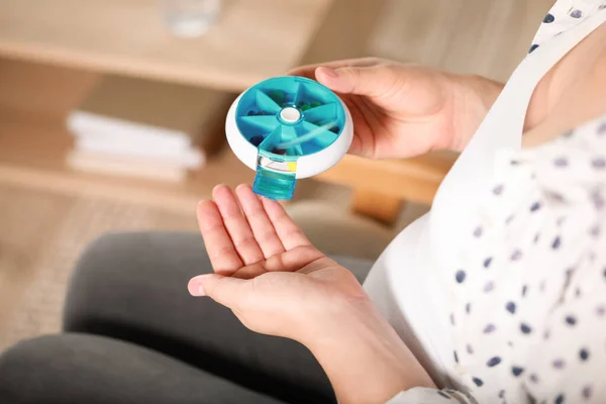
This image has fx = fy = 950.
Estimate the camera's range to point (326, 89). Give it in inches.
About 27.8 in.

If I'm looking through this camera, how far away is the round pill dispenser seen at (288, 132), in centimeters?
The camera is 68.0 cm from the round pill dispenser seen at (288, 132).

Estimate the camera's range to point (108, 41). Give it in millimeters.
1004 mm.

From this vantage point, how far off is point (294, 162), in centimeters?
Roughly 67.0 cm from the viewpoint.

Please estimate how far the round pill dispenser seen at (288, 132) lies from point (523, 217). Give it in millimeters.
approx 187 mm

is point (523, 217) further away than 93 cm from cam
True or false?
False.

